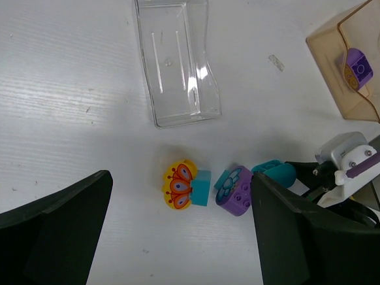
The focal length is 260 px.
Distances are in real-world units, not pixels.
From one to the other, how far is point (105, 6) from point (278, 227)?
1.065ft

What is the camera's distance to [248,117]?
384mm

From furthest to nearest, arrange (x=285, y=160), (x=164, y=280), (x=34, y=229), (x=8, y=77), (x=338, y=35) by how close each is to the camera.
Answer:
1. (x=285, y=160)
2. (x=164, y=280)
3. (x=338, y=35)
4. (x=8, y=77)
5. (x=34, y=229)

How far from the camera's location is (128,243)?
35.6 cm

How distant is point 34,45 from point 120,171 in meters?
0.18

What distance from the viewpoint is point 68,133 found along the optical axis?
0.32 m

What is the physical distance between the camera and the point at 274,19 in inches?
14.86

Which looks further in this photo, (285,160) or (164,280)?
(285,160)

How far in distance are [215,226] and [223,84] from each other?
212mm

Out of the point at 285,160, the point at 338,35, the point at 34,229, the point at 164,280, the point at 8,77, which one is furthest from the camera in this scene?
the point at 285,160

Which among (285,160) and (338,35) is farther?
(285,160)

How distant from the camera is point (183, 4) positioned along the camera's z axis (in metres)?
0.34

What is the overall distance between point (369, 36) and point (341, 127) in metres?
0.15

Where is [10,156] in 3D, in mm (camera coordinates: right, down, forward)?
(-217, 16, 303)

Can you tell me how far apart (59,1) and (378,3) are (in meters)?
0.47

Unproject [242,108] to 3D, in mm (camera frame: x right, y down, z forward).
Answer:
(77, -49, 380)

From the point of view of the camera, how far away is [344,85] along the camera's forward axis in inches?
16.52

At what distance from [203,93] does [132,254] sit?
24.8 centimetres

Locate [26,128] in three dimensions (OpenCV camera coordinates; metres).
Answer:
(-0.197, -0.016, 0.304)

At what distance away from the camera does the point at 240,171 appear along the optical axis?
13.50 inches

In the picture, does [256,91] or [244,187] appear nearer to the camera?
[244,187]

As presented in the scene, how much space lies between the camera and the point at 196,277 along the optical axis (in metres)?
0.39

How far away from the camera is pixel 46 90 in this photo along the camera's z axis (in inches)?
12.05
